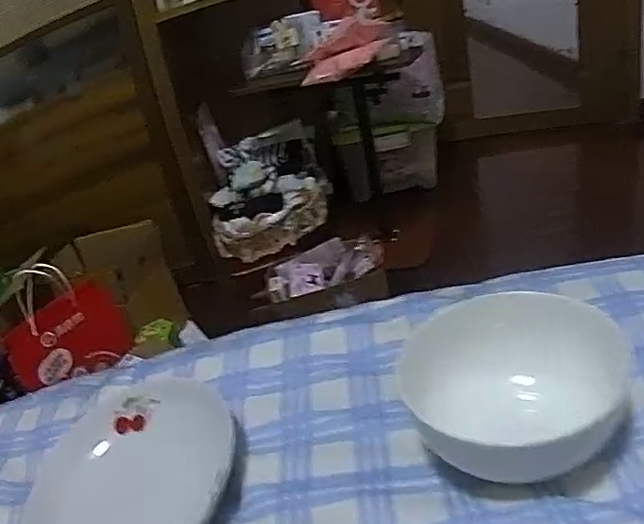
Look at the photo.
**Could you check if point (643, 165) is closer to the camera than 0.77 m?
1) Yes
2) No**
2

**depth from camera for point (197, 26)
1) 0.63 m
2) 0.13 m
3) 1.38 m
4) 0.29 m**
3

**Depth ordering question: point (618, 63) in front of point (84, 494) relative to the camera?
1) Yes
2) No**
2

